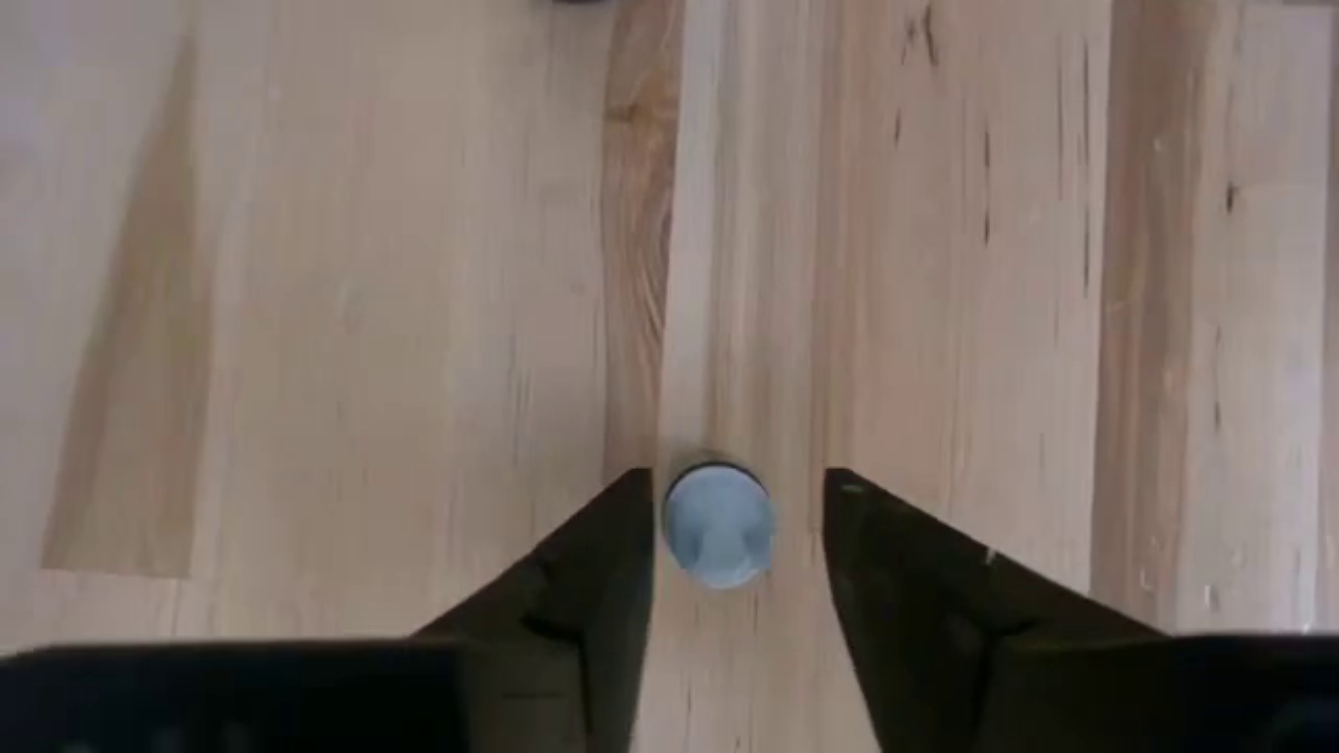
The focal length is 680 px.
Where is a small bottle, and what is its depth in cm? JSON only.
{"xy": [718, 505], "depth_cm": 9.9}
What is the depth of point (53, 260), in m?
0.142
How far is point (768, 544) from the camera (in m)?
0.103
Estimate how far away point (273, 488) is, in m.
0.138
